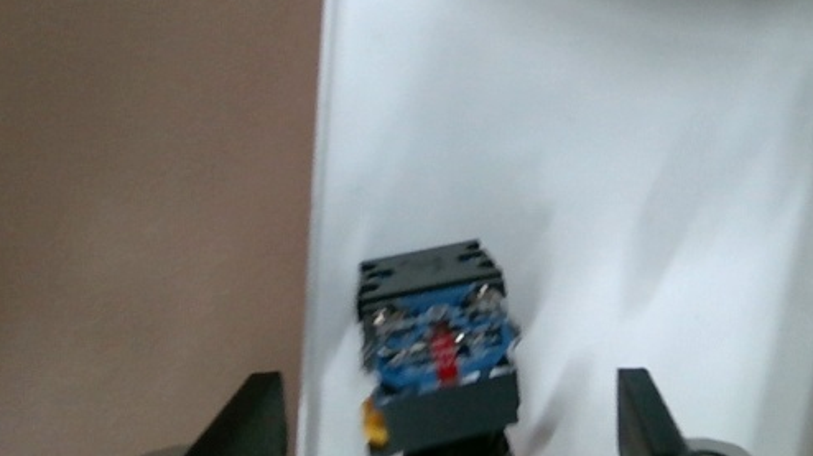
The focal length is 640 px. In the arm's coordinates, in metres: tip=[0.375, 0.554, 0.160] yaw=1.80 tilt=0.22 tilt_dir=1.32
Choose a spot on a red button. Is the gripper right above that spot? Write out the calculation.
Red button: at (443, 372)
Going straight down, the gripper lands at: (450, 387)
Error right in the image ~ -0.004 m
Error up in the image ~ 0.015 m
Image right, in the arm's axes = (cos(yaw), sin(yaw)) = (cos(1.80), sin(1.80)) = (-0.227, 0.974)
Image up, in the arm's axes = (-sin(yaw), cos(yaw)) = (-0.974, -0.227)
Move = error right * image right + error up * image up = -0.004 * (-0.227, 0.974) + 0.015 * (-0.974, -0.227) = (-0.014, -0.007) m
New position = tip + move = (0.375, 0.554) + (-0.014, -0.007) = (0.361, 0.547) m
Distance to move = sqrt((-0.014)**2 + (-0.007)**2) = 0.016 m
Lined up (within 0.02 m)? 0.016 < 0.02, so yes
